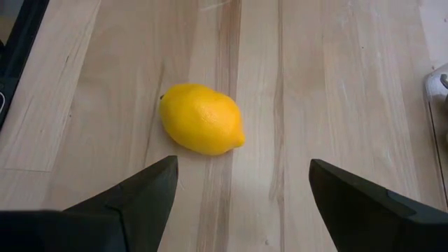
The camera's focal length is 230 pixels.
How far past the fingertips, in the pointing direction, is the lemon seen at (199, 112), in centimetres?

5.4cm

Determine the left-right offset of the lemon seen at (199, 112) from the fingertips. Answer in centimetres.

2.8cm left

